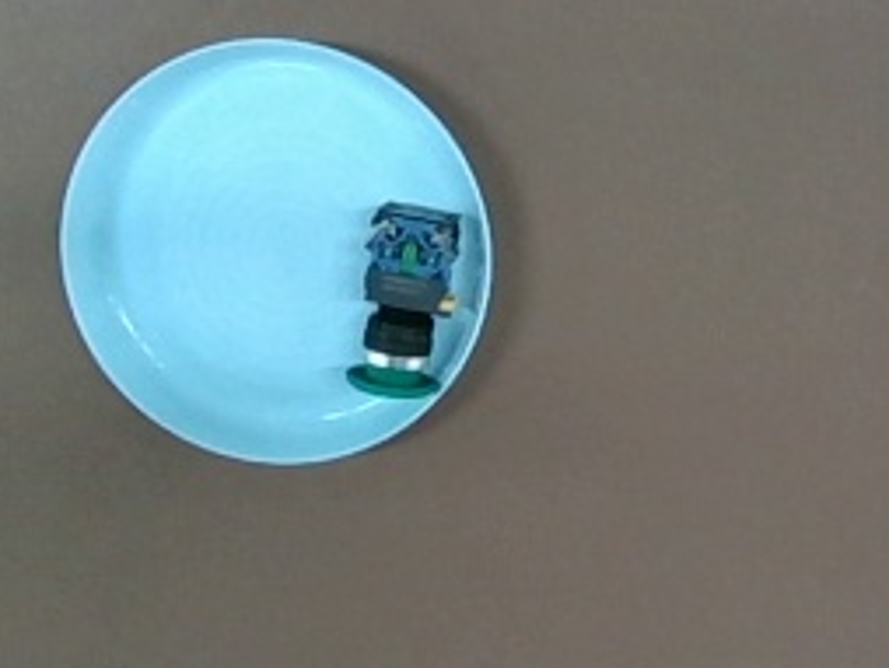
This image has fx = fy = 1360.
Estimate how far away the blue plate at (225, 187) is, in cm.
59.3
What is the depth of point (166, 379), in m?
0.592
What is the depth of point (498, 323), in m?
0.592
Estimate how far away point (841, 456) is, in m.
0.595
